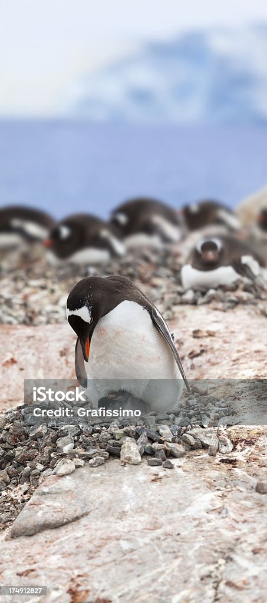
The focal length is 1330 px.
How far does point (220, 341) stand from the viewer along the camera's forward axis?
10.6 m

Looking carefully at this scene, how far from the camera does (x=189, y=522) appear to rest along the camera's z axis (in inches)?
212

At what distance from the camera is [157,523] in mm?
5434

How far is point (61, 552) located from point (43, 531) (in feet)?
1.28

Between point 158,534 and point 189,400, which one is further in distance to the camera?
point 189,400

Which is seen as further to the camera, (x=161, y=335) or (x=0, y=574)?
(x=161, y=335)

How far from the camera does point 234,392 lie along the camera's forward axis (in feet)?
28.7

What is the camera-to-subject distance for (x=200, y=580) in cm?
477

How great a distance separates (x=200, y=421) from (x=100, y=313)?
84 cm

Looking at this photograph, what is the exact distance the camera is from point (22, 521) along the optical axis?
18.9ft

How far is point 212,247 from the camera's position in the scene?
13078 mm

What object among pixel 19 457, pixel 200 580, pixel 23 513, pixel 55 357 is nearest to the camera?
pixel 200 580

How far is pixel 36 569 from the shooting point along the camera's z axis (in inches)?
204

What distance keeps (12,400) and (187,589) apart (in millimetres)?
5852

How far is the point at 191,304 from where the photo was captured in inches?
502

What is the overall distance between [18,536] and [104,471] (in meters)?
0.70

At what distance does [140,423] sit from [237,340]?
3.53m

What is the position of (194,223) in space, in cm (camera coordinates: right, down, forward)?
(103, -132, 2252)

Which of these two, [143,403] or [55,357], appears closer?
[143,403]

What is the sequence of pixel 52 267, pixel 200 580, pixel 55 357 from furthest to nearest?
pixel 52 267 → pixel 55 357 → pixel 200 580

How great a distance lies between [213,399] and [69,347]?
9.97ft

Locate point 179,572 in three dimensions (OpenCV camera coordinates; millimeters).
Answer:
(168, 988, 4863)

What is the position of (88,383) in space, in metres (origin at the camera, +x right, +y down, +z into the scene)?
(-0.26, 0.49, 7.87)
